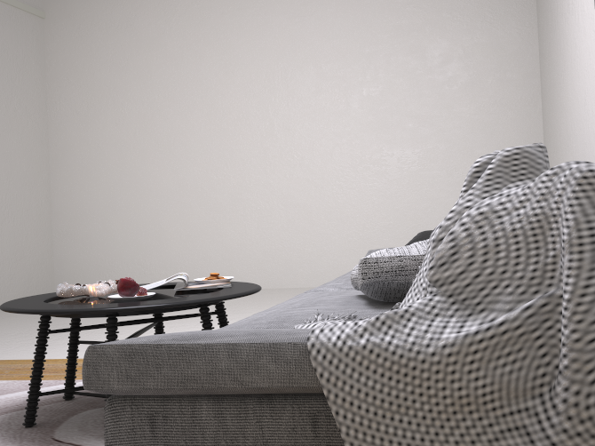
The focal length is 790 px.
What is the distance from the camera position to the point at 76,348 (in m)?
3.24

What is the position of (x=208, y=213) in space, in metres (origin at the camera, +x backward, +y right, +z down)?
(-8.05, -0.90, -0.10)

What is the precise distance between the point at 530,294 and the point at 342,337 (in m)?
0.32

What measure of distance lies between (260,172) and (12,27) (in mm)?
2822

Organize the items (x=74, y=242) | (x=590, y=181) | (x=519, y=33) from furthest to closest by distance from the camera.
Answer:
(x=74, y=242) → (x=519, y=33) → (x=590, y=181)

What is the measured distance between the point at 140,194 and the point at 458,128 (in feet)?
10.9

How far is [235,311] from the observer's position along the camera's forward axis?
6152 millimetres

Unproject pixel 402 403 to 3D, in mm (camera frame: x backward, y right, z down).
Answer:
(-1284, 172, 295)

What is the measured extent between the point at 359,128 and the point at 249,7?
5.48ft

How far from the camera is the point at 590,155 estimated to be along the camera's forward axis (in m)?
3.50

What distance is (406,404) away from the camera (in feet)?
4.21

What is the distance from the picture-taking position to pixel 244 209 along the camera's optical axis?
795 cm

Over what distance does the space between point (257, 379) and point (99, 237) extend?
7282 millimetres

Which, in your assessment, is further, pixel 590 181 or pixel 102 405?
pixel 102 405

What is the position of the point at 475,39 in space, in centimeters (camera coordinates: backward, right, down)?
(-733, 169, -174)

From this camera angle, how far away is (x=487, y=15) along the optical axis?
7.29 m

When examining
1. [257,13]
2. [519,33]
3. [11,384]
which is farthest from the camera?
[257,13]

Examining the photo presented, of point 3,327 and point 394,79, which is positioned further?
point 394,79

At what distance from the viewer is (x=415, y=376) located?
128 cm

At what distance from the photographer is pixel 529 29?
7.20m

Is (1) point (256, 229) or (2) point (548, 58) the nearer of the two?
(2) point (548, 58)

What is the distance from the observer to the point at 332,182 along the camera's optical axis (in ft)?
25.3

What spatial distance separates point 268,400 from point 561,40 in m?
3.93
